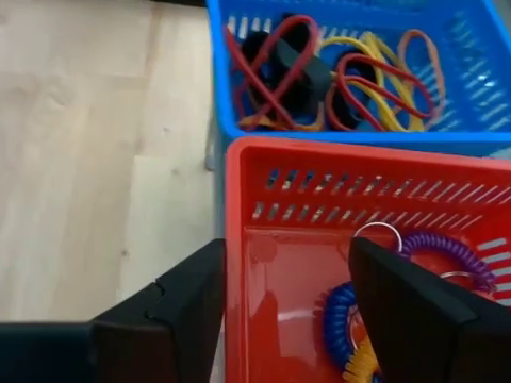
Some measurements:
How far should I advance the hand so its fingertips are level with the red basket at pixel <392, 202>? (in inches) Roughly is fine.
~2 in

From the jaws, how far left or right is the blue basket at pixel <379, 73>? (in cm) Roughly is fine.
right: 6 cm

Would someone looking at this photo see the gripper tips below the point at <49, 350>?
no

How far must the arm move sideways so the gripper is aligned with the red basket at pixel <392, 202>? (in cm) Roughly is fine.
right: 5 cm

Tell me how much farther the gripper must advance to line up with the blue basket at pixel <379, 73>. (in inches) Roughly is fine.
~4 in

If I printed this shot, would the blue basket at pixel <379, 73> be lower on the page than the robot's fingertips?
no

